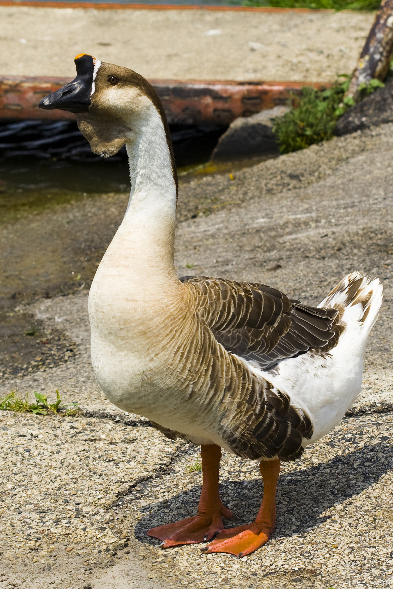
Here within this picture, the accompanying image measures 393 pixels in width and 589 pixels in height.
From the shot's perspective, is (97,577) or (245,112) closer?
(97,577)

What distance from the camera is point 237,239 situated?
15.2 meters

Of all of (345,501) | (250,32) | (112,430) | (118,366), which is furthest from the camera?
(250,32)

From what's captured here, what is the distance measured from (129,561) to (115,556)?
0.11 m

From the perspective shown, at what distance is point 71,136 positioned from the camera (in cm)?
2662

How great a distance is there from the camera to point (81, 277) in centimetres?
1517

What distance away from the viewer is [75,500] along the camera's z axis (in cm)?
802

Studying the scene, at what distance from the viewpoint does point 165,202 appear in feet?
21.6

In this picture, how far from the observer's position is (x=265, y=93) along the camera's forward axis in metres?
21.0

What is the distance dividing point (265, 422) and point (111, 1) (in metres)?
37.5

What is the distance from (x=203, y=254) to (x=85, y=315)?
2.12 meters

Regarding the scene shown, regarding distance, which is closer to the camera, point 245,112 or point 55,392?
point 55,392

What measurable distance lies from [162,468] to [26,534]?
144cm

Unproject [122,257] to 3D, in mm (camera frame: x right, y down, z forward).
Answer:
(-380, -189, 6410)

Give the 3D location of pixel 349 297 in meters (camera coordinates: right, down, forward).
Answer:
(1.01, 0.02, 8.23)

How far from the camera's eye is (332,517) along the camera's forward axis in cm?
723

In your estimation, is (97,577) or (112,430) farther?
(112,430)

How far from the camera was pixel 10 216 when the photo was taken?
64.3 ft

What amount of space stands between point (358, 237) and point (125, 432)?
5381 mm

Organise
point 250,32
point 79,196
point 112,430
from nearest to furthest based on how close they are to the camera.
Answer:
point 112,430 < point 79,196 < point 250,32

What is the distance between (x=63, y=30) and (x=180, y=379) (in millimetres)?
22994

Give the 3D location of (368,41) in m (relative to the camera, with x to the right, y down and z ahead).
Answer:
(2.72, -4.02, 19.77)

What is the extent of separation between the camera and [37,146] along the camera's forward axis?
84.4 ft
